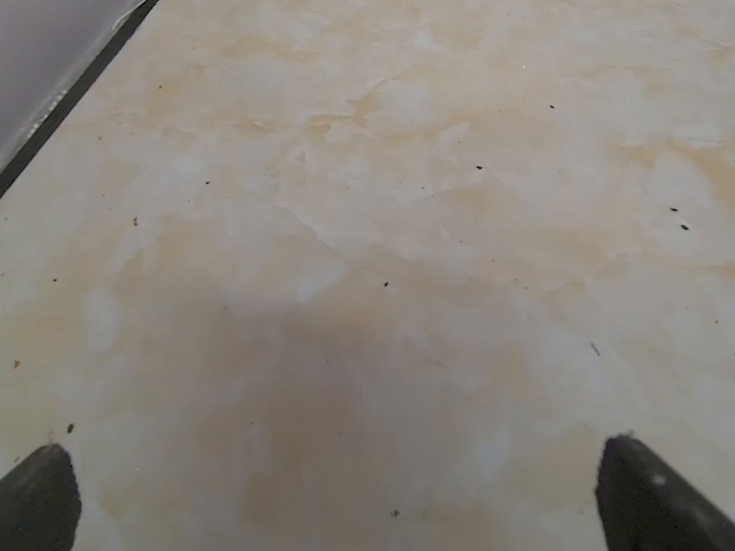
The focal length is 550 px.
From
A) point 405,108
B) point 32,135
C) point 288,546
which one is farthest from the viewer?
point 32,135

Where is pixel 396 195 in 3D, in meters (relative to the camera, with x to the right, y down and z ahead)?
(0.012, -0.034, 0.243)

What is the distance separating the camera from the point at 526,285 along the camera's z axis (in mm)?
223

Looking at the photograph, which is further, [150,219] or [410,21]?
[410,21]

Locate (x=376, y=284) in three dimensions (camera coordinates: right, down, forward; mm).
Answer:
(3, 2, 222)

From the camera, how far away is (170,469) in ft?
0.63

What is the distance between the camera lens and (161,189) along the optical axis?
9.61 inches

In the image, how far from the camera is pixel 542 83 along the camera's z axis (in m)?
0.28

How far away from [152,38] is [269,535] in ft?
0.81

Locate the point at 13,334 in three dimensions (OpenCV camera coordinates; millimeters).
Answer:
(-138, 21, 211)

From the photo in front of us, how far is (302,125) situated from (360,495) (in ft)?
0.51

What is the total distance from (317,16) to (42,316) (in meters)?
0.21

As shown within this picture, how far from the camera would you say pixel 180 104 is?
0.27 m

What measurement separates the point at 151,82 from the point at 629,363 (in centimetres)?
25.3

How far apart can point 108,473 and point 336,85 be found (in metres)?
0.19

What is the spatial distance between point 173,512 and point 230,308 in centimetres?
6.6

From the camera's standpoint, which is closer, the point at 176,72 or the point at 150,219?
the point at 150,219

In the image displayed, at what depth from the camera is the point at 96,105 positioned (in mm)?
268

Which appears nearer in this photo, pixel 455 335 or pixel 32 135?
pixel 455 335

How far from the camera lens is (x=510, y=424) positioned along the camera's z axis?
199 millimetres

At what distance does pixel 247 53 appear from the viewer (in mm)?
287

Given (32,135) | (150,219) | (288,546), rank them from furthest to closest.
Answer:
(32,135) → (150,219) → (288,546)

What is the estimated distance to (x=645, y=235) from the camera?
0.767ft
